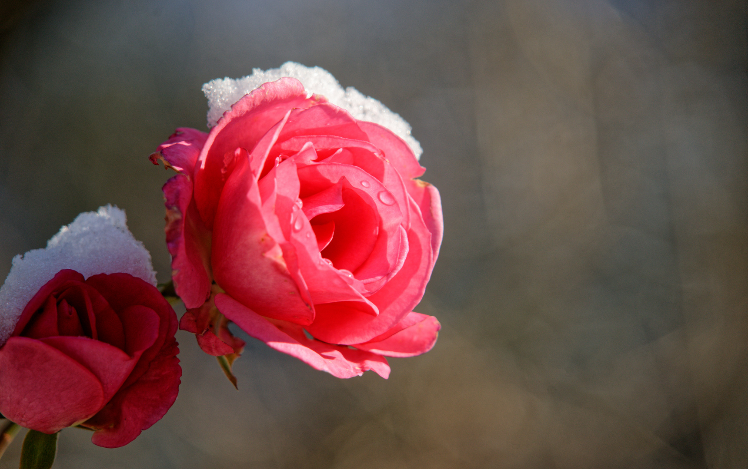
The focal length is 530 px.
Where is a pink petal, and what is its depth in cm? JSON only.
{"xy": [301, 345], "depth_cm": 11.3}
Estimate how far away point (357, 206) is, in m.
0.133
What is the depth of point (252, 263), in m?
0.112
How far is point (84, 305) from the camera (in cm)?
11.5
